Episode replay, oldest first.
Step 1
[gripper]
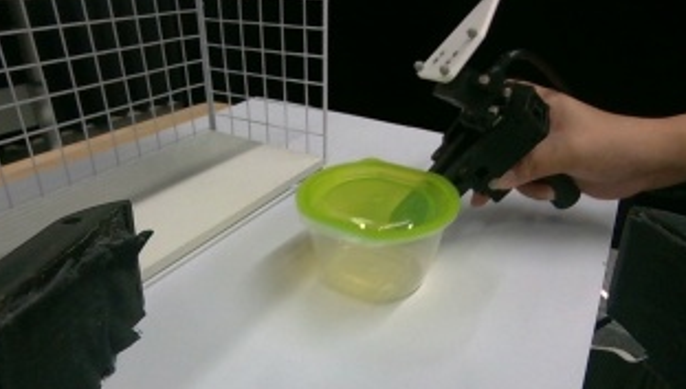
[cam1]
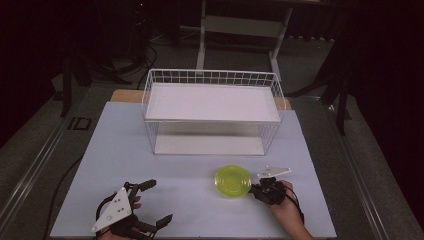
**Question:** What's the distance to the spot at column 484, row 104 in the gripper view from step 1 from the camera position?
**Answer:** 33.7 cm

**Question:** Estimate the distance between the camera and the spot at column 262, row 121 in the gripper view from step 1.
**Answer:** 62.3 cm

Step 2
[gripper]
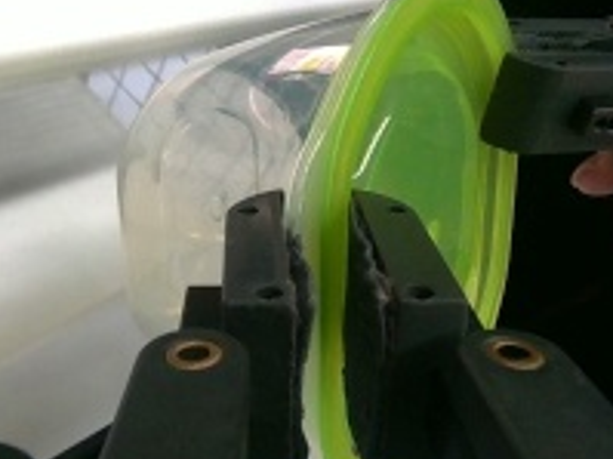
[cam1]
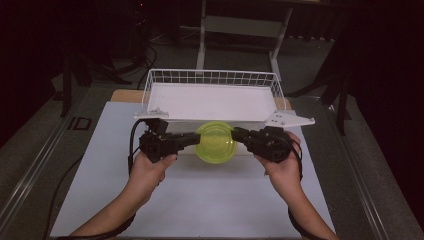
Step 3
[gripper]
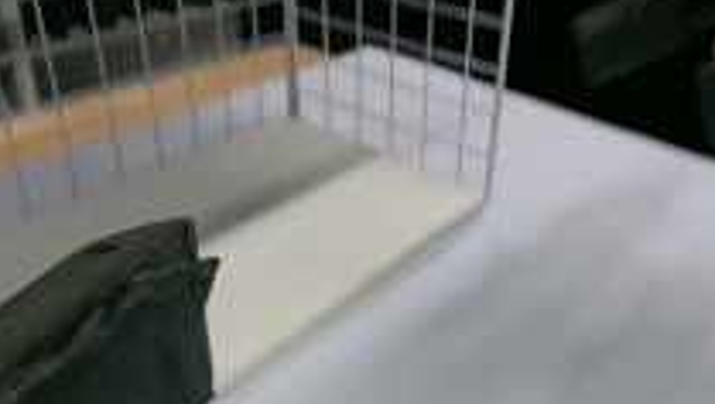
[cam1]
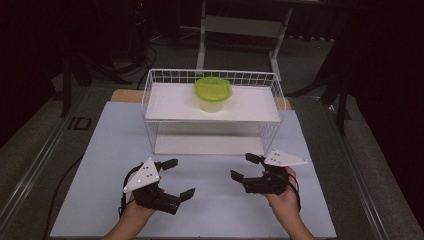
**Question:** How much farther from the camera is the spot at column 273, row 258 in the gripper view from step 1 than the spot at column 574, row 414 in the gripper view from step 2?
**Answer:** 29.1 cm

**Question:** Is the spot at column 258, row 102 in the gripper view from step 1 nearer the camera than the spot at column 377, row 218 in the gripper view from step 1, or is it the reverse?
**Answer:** the spot at column 377, row 218 in the gripper view from step 1

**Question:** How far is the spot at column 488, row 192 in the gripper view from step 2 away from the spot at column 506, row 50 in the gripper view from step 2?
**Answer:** 3.5 cm

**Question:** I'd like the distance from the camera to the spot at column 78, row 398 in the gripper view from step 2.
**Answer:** 33.0 cm

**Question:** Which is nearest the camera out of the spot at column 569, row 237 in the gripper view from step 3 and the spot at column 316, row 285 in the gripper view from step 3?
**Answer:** the spot at column 316, row 285 in the gripper view from step 3

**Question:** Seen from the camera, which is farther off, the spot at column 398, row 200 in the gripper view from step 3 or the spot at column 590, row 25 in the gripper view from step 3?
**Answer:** the spot at column 398, row 200 in the gripper view from step 3

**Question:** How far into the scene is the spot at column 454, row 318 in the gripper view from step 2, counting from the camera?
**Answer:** 7.8 cm

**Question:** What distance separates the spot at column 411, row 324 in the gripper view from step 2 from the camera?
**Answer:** 7.7 cm

